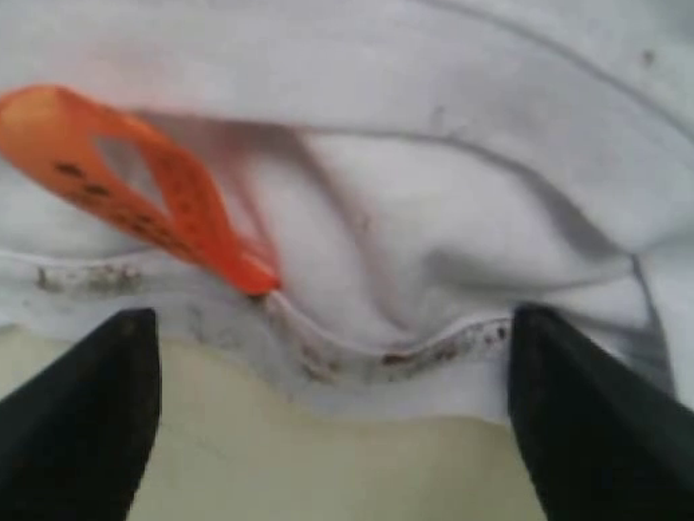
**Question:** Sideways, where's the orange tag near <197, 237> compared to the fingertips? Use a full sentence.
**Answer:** The side offset from the fingertips to the orange tag near <197, 237> works out to 19 millimeters left.

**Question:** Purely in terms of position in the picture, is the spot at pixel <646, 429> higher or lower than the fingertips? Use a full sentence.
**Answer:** In the picture, the spot at pixel <646, 429> appears lower than the fingertips.

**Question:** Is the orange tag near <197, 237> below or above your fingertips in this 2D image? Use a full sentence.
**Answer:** In the 2D image, the orange tag near <197, 237> is above the fingertips.

